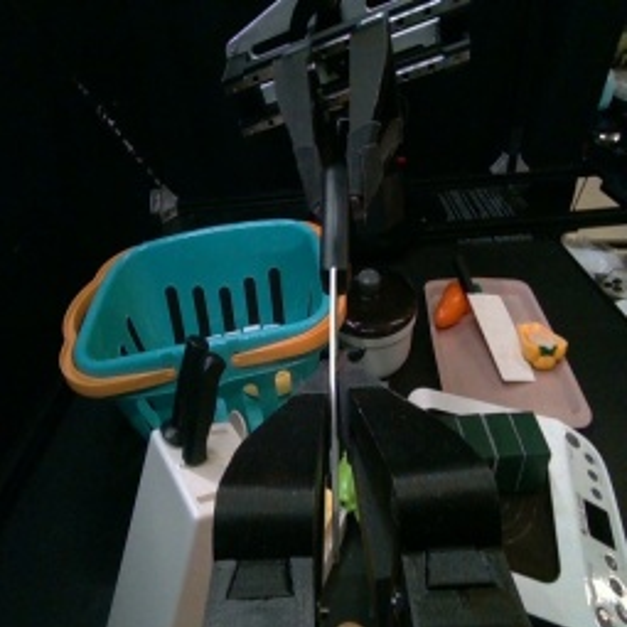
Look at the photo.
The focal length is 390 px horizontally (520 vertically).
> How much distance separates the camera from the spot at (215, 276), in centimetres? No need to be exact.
49 cm.
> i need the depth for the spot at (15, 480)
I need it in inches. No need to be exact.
16 in.
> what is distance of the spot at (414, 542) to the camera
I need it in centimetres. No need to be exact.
7 cm.
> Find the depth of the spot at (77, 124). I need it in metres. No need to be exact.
0.59 m.
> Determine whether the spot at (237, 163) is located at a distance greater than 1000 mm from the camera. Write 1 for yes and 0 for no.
0
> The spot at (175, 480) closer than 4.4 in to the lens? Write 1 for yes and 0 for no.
0
